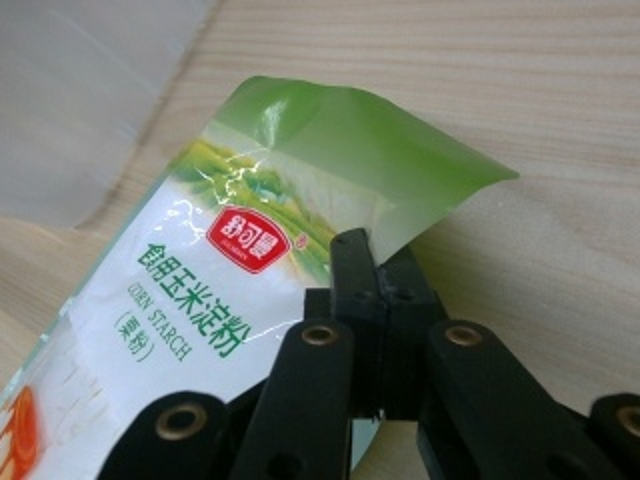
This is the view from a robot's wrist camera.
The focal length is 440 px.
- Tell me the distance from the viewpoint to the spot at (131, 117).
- ~0.214 m
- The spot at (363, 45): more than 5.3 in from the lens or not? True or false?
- true
